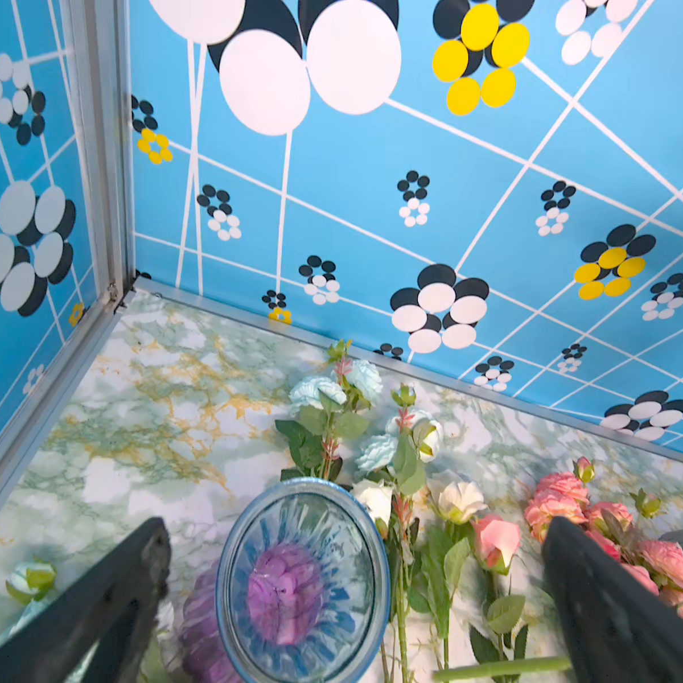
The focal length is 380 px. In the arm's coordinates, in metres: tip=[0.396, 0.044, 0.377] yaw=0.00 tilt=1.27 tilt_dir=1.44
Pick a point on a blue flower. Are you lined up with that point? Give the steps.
Blue flower: pixel (378, 451)
Spot straight below the gripper: (237, 631)
Gap right in the picture ≈ 0.166 m
Gap up in the picture ≈ 0.196 m
Picture right, in the arm's axes = (cos(yaw), sin(yaw)) = (cos(0.00), sin(0.00)) = (1.000, 0.000)
Picture up, in the arm's axes = (-sin(yaw), cos(yaw)) = (0.000, 1.000)
Move = gap right * picture right + gap up * picture up = 0.166 * (1.000, 0.000) + 0.196 * (0.000, 1.000) = (0.166, 0.196) m
Goal = tip + move = (0.396, 0.044) + (0.166, 0.196) = (0.562, 0.240) m
Length of the move = sqrt(0.166^2 + 0.196^2) = 0.257 m
Lined up (within 0.02 m)? 0.257 >= 0.02, so no
